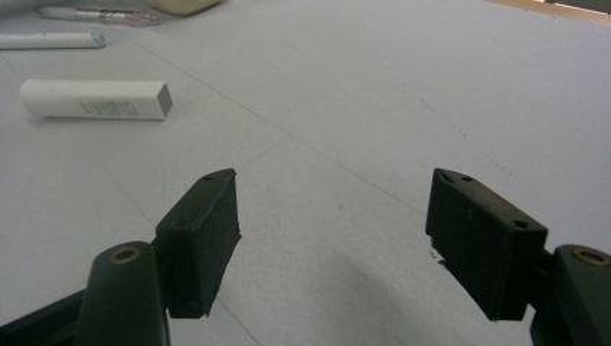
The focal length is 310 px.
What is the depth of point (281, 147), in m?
0.189
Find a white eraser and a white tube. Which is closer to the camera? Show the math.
White eraser: pixel (72, 98), depth ~ 19.7 cm
White tube: pixel (48, 39), depth ~ 27.7 cm
Compare the depths: 19.7 < 27.7
Answer: white eraser
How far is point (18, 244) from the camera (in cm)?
14.8
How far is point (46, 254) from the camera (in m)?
0.144
